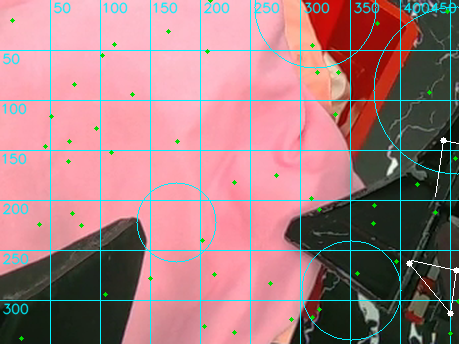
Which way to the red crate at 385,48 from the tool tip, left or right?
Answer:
From the hand's current position, the red crate at 385,48 is to the right.
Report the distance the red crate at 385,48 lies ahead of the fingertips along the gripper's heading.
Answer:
The approach-axis offset between the TCP and the red crate at 385,48 is 34.3 centimeters.
